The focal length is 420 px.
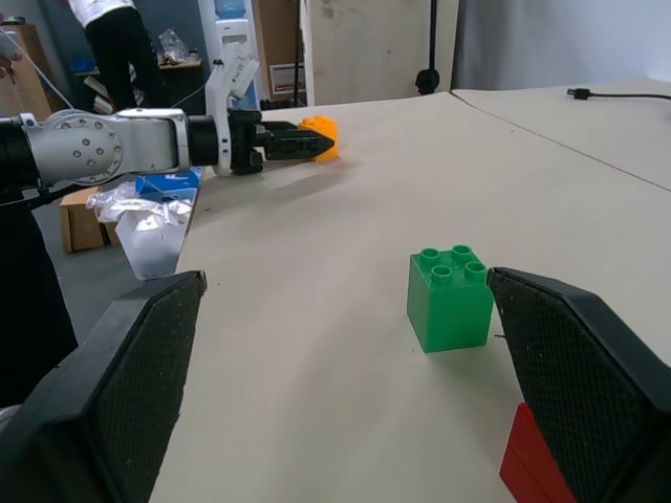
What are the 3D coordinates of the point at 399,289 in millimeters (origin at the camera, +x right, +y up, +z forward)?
(42, -24, 249)

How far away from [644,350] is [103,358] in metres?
0.082

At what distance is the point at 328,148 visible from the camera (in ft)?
1.483

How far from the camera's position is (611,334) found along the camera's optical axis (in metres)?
0.066

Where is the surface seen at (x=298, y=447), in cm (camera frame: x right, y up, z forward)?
(-1.3, -7.9, 16.3)

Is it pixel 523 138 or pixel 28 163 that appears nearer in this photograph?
pixel 28 163

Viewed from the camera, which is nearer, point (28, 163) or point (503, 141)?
point (28, 163)

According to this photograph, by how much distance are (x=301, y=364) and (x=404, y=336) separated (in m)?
0.055

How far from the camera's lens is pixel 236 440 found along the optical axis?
0.168 meters

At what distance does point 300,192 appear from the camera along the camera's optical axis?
392 millimetres

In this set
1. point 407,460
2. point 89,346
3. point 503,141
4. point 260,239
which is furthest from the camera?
point 503,141

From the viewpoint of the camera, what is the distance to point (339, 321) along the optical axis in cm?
22.8

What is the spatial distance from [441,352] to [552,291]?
0.438ft

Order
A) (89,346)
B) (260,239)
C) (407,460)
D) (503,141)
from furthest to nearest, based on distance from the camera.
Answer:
(503,141)
(260,239)
(407,460)
(89,346)

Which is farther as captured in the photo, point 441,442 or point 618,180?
point 618,180

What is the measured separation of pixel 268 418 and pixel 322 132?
33.8cm

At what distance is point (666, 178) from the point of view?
370 millimetres

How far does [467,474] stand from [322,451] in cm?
5.5

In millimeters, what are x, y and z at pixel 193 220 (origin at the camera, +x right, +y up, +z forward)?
(-115, 25, 348)

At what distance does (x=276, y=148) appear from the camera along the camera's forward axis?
0.421m

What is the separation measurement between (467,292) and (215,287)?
15.4 centimetres

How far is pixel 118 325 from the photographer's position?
69 mm

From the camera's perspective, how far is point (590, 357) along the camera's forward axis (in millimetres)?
66
